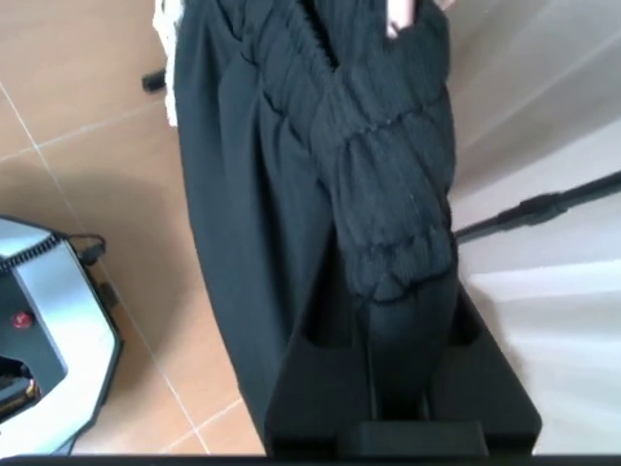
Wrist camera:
### Give the depth of point [100, 308] relative to the camera. Report lengths in mm. Reply in plain English.
The estimated depth of point [100, 308] from the camera is 844 mm.

### Compute the norm of the vector from point [584, 372] to point [575, 374]. Report lengths in mm. Reply in plain English.
Point [584, 372] and point [575, 374] are 40 mm apart.

### Say how far point [74, 95] is from point [540, 346]. Report lengths in mm. Reply in plain English.
The real-world distance between point [74, 95] and point [540, 346] is approximately 1399 mm.

### depth of point [10, 236]
Report lengths in mm. Reply in plain English.
Point [10, 236] lies at roughly 853 mm from the camera.

### Order point [74, 95] and point [584, 372] by distance to the camera: which is closest? Reply in plain English.
Of point [584, 372] and point [74, 95], the one nearer the lens is point [584, 372].

### Depth to point [575, 374], please. Report lengths in mm. Reply in plain English.
The picture puts point [575, 374] at a depth of 1006 mm.

